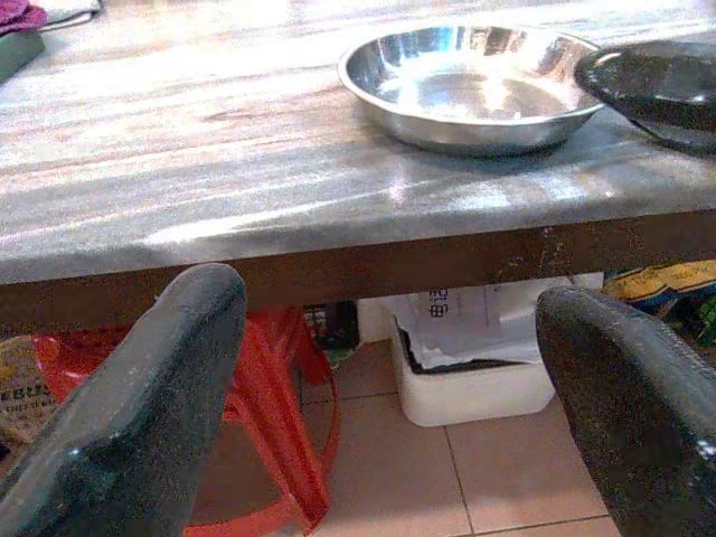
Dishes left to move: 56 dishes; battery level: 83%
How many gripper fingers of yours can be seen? Two
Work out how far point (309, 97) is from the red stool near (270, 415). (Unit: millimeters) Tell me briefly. Close to 389 mm.
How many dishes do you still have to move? I still have 56 dishes to move.
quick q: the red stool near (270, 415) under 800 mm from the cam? yes
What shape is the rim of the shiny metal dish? Round, like a circle
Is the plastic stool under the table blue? No, it's red.
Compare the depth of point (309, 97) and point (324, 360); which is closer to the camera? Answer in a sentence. Point (309, 97) is nearer.
